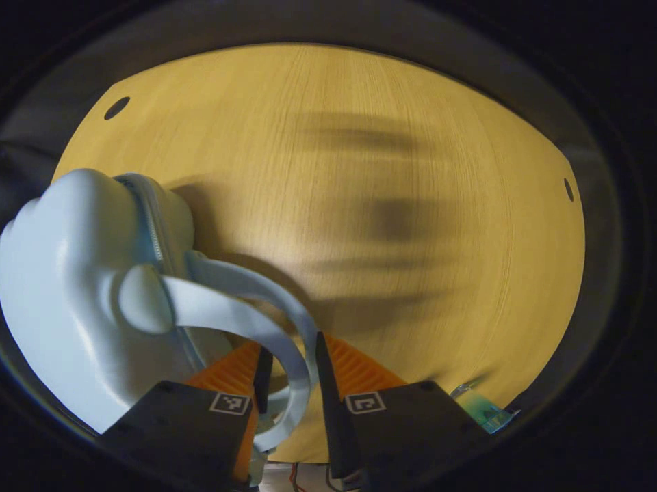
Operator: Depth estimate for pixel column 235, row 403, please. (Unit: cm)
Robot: 5.4
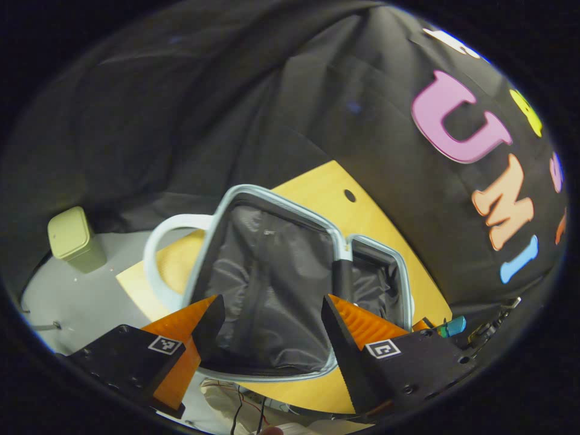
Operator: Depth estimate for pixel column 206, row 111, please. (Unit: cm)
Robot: 54.0
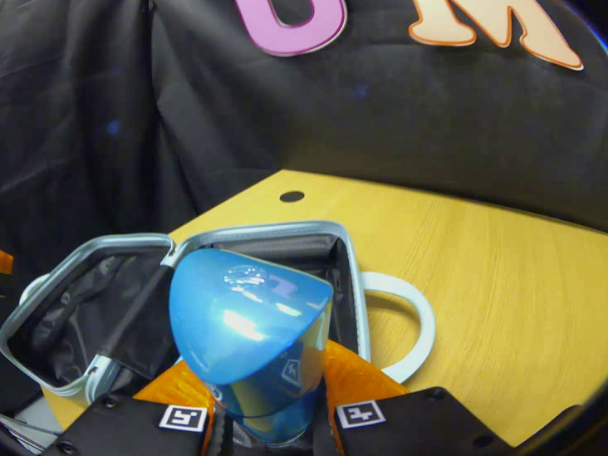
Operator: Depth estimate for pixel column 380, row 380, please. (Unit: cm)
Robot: 9.3
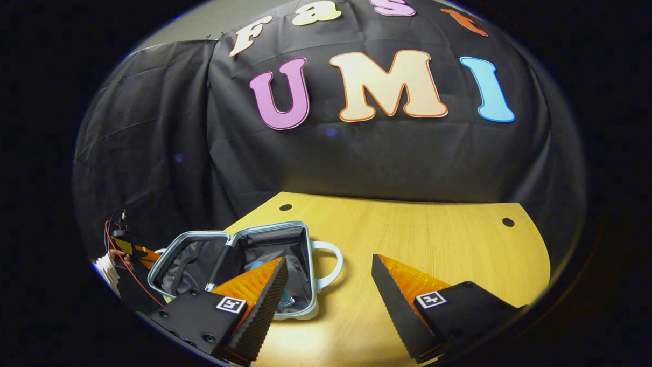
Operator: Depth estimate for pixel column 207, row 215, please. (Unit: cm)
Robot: 100.7
